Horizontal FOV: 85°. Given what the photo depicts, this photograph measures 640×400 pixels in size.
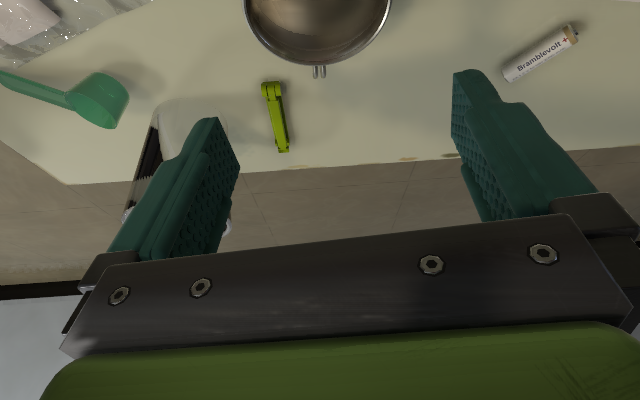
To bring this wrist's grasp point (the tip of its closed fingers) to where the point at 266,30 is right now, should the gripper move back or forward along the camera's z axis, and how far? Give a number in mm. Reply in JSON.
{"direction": "forward", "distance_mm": 19}

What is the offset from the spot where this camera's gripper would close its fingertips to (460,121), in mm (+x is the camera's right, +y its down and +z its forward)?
(46, 3, -19)

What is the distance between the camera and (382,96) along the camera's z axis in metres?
0.30

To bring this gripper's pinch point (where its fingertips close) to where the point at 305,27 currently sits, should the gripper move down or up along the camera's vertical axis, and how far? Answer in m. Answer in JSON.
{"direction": "up", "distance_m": 0.060}

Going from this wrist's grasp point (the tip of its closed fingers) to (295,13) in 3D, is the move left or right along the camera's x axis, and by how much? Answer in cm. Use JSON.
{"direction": "left", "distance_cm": 2.0}

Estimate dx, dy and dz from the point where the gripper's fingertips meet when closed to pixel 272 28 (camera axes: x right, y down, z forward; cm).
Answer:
(-3.0, -5.3, 2.4)

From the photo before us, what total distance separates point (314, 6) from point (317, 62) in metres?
0.04

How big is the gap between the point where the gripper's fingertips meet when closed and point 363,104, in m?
0.17

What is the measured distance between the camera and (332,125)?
331mm

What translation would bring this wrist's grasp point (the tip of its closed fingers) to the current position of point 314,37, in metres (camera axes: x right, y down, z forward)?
(-0.009, -0.053, 0.035)

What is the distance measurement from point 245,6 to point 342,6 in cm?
6.3

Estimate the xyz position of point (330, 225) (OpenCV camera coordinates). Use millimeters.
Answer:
(50, 121, 1669)

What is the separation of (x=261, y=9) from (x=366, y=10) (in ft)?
0.17

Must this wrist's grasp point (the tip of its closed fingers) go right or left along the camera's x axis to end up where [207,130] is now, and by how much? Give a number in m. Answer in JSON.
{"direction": "left", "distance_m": 0.051}

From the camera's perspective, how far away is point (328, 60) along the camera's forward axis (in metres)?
0.18

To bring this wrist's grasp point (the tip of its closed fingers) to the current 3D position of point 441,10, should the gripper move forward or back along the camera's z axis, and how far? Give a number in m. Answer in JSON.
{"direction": "forward", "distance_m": 0.081}

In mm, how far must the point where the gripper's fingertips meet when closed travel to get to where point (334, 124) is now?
184

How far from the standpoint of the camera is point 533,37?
0.26 meters

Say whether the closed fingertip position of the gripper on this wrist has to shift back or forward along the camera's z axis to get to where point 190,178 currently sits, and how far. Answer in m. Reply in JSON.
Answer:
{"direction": "back", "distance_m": 0.032}

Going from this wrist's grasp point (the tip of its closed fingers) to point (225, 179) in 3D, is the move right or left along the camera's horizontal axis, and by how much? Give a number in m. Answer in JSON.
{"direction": "left", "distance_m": 0.046}
